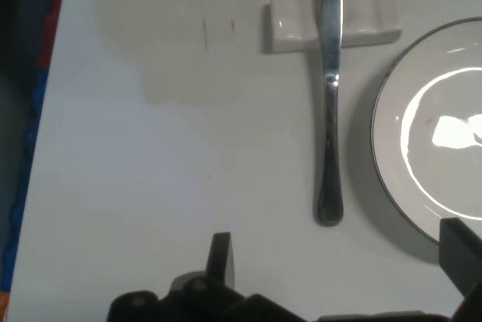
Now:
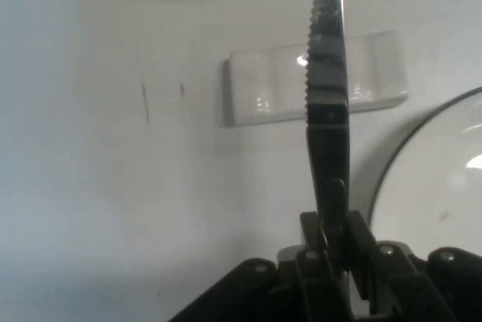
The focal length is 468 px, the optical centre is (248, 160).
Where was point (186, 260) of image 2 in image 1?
[233, 152]
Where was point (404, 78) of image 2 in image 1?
[400, 16]
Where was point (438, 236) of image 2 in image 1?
[423, 135]
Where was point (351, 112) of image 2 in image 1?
[360, 45]
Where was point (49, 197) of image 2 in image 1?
[130, 102]
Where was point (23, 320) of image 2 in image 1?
[107, 193]
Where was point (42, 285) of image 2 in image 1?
[123, 167]
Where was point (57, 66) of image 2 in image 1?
[139, 6]
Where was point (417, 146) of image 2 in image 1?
[409, 63]
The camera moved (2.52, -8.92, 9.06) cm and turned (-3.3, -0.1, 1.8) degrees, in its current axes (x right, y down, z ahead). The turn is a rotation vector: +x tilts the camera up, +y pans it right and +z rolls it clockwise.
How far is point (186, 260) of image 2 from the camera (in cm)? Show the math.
Same point in image 1: (233, 152)
Lens distortion: small
Corrected for the turn = (233, 152) rotated by (3.3, 0.1, -1.8) degrees = (233, 125)
Shift in y = 125 - 260 = -135 px
Pixels from centre = 125 - 160 = -35 px
Depth = (focal length · move down - pixels from centre · move ahead) / shift = (468 · (-8.92) - (-35) · 9.06) / (-135) = (-4174.56 - (-317.1)) / (-135) = -3857.46 / (-135) = 28.6 cm
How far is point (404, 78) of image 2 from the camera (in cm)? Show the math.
Same point in image 1: (400, 16)
Lens distortion: small
Corrected for the turn = (400, 16) rotated by (3.3, 0.1, -1.8) degrees = (399, -19)
Shift in y = -19 - 78 = -97 px
Pixels from centre = -19 - 160 = -179 px
Depth = (focal length · move down - pixels from centre · move ahead) / shift = (468 · (-8.92) - (-179) · 9.06) / (-97) = (-4174.56 - (-1621.74)) / (-97) = -2552.82 / (-97) = 26.3 cm
